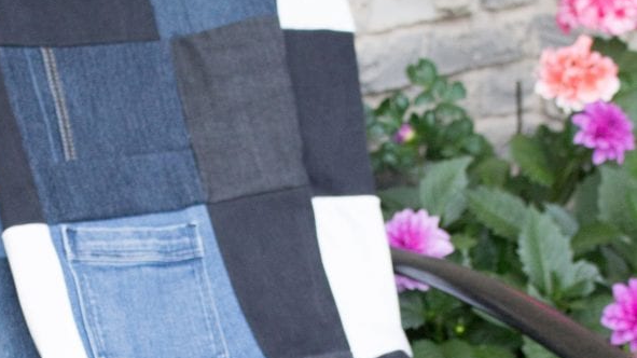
Okay, and how long is the gray denim square seen at <240, 108> in m? Answer in a sentence.
It measures roughly 0.16 m.
open gripper how much for the gray denim square seen at <240, 108> in m? Tell me briefly.
Roughly 0.10 m.
How much distance separates the camera from the white fabric square seen at <50, 317> in m? Tell me briefly.
Depth: 1.71 m.
